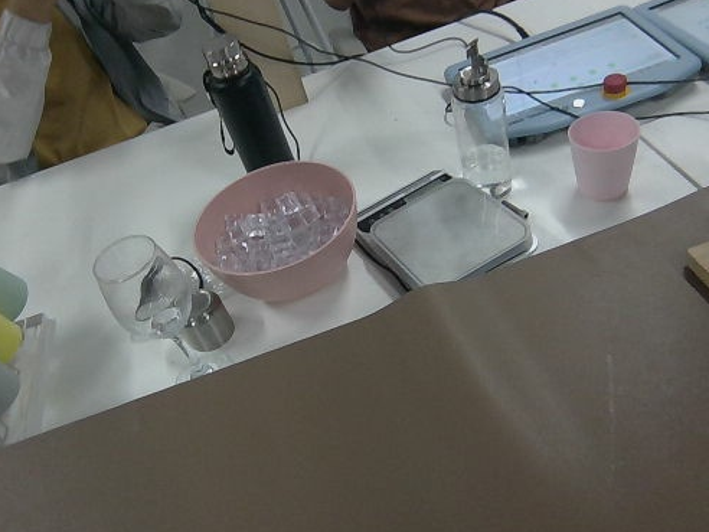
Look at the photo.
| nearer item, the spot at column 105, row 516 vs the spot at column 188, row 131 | The spot at column 105, row 516 |
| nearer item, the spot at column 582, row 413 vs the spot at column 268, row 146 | The spot at column 582, row 413 |
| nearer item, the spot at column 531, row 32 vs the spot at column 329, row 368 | The spot at column 329, row 368 |
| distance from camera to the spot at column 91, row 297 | 89.3 cm |
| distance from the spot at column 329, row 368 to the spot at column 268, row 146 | 40.6 cm |
